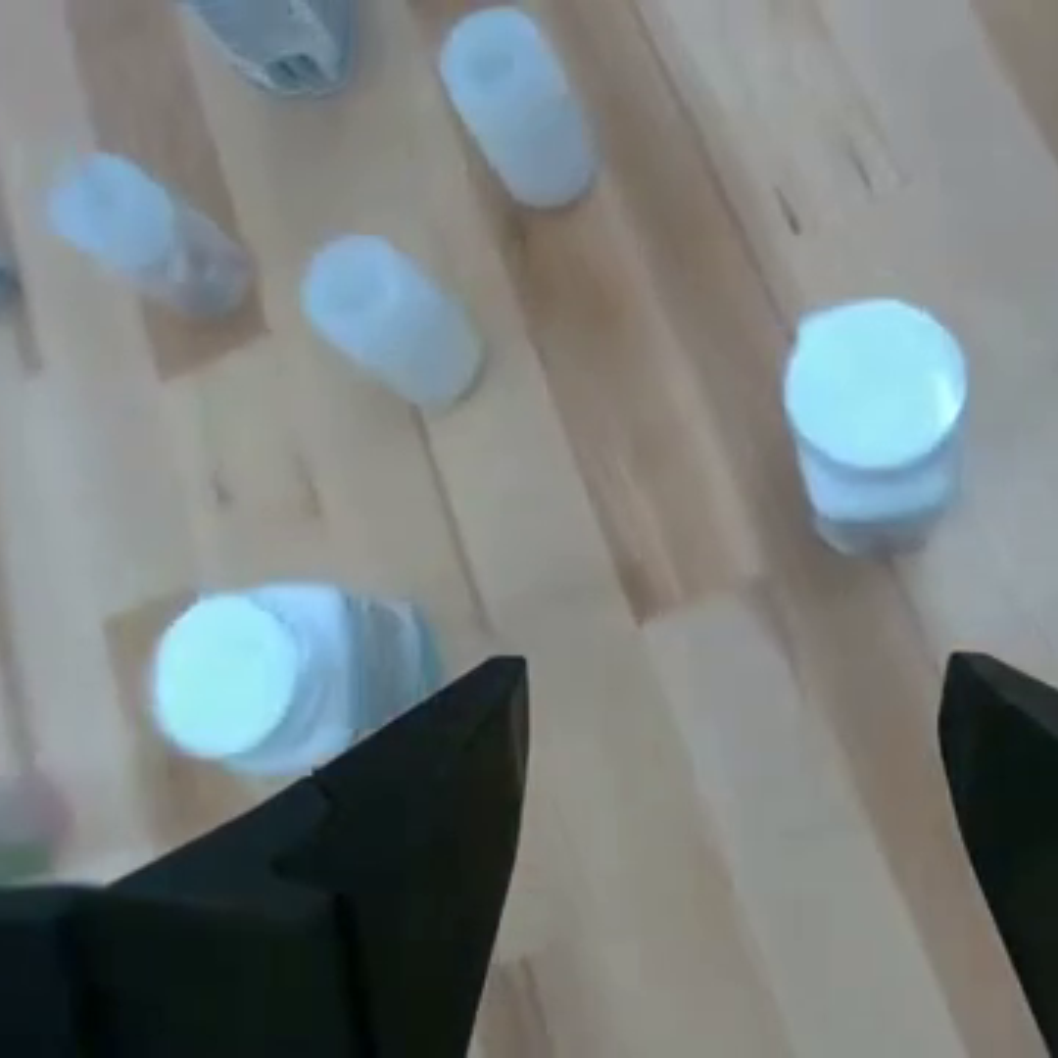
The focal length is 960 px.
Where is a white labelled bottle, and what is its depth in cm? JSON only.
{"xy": [377, 307], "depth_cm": 26.3}
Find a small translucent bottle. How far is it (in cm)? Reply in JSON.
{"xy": [127, 221], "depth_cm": 28.9}
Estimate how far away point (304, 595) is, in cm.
24.7
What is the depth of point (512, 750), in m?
0.093
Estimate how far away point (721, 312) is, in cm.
30.6
